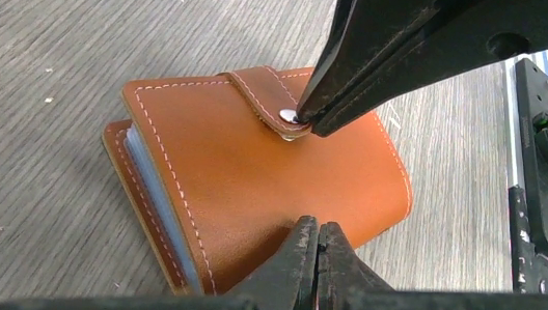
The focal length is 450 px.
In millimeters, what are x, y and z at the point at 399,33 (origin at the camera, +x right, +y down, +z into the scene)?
(30, -29, 104)

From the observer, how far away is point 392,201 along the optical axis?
0.172 meters

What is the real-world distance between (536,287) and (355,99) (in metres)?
0.190

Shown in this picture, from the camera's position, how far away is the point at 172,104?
0.140m

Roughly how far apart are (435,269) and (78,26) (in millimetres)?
178

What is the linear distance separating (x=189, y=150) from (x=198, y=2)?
9.7 cm

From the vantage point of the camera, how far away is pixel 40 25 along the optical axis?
0.527 ft

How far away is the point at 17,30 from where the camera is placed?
0.510ft

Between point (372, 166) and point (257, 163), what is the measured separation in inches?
2.00

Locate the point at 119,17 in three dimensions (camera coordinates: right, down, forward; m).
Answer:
(-0.058, -0.052, 0.180)

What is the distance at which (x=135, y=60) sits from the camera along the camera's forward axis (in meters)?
0.174

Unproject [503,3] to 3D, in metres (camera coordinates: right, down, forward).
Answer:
(0.043, -0.028, 0.081)

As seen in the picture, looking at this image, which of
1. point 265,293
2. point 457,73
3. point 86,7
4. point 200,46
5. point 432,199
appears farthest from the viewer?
point 432,199

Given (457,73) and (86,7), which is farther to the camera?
(86,7)

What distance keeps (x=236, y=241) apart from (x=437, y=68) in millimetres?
73

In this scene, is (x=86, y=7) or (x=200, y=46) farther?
(x=200, y=46)

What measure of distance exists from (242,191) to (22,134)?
66 millimetres

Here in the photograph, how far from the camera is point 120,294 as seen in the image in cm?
13.1

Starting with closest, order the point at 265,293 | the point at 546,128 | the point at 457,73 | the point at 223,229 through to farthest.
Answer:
the point at 265,293
the point at 457,73
the point at 223,229
the point at 546,128

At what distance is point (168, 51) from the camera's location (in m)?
0.184

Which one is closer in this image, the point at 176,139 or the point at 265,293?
the point at 265,293

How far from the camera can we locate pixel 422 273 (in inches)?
7.72

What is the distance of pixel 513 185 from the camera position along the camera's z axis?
27.9 cm
